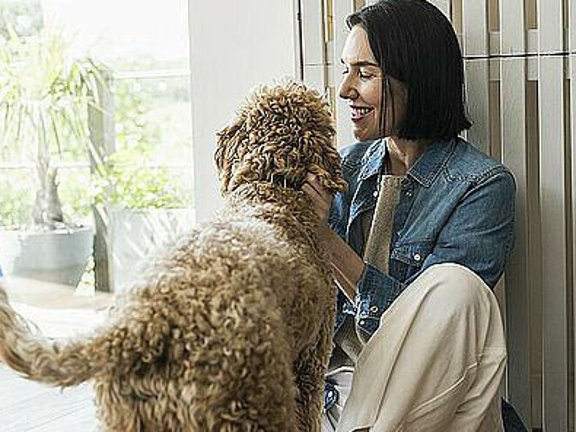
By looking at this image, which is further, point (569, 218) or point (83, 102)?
point (83, 102)

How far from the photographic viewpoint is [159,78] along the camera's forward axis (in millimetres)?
3560

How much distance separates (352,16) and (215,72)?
2.30 feet

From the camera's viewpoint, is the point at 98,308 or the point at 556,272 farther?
the point at 98,308

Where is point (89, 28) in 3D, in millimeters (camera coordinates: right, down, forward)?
(-733, -692, 3681)

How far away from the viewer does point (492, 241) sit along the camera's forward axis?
7.06ft

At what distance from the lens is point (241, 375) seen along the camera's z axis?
142 centimetres

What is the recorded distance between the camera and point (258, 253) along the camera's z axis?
1560 millimetres

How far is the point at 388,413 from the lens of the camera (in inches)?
75.2

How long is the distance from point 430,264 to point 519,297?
360 mm

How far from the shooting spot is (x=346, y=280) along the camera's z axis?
6.89ft

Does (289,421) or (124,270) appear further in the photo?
(124,270)

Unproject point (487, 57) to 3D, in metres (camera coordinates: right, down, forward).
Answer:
(0.48, -0.38, 2.38)

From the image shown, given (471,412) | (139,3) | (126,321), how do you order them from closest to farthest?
(126,321), (471,412), (139,3)

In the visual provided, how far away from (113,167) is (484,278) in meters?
1.91

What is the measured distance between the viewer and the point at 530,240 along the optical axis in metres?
2.39

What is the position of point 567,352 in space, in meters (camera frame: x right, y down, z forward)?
(0.67, 0.32, 2.39)

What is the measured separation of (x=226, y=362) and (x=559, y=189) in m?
1.19

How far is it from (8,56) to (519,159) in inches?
87.4

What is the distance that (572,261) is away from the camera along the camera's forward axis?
7.72 ft

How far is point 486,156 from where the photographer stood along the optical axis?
2249 millimetres

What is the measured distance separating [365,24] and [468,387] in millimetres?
832

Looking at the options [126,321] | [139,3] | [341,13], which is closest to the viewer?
[126,321]
